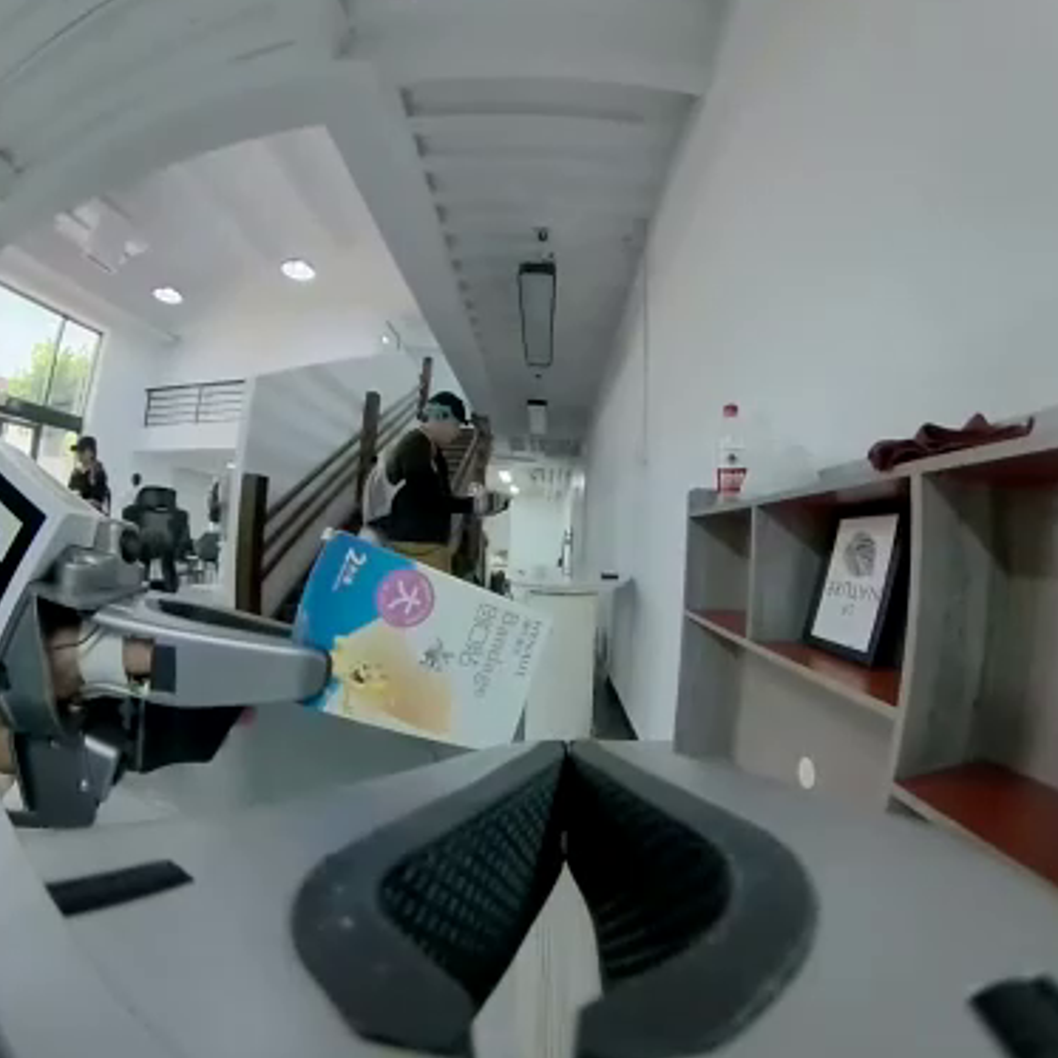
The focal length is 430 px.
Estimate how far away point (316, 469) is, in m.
3.91
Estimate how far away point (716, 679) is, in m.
0.92
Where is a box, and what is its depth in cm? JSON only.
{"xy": [426, 645], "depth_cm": 20.5}
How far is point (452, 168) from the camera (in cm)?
171.2
